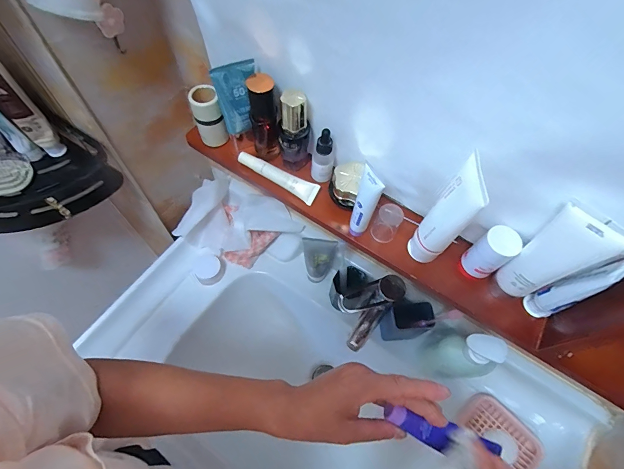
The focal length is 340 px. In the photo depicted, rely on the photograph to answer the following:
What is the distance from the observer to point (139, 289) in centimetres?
64.1

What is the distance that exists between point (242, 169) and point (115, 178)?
22.9 cm

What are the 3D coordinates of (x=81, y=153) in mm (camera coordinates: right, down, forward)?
(-386, -136, 574)

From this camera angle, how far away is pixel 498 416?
591 mm

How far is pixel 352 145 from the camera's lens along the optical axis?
1.393ft

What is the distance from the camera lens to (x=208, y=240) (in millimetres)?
691

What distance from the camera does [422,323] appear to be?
0.58 metres

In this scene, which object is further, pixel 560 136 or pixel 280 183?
pixel 280 183

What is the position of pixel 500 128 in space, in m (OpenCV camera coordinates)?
(0.160, -0.090, 0.289)

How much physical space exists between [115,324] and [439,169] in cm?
59.8

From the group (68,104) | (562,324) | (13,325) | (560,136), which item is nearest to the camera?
(560,136)

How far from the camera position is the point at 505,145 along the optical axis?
29.6 cm

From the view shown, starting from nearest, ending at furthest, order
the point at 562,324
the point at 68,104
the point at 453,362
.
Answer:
the point at 562,324
the point at 68,104
the point at 453,362

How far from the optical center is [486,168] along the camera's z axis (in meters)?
0.33

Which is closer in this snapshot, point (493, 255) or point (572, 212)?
point (572, 212)

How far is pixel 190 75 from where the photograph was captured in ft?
1.75

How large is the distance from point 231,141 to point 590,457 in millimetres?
732

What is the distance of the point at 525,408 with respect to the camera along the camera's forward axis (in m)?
0.61

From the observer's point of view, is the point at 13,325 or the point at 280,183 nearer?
the point at 13,325

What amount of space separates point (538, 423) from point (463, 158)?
0.54 metres

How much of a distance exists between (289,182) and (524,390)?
56.3cm

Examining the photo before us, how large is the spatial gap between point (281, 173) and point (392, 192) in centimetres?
14.8

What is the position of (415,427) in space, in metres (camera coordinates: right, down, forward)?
(0.095, 0.178, 0.315)
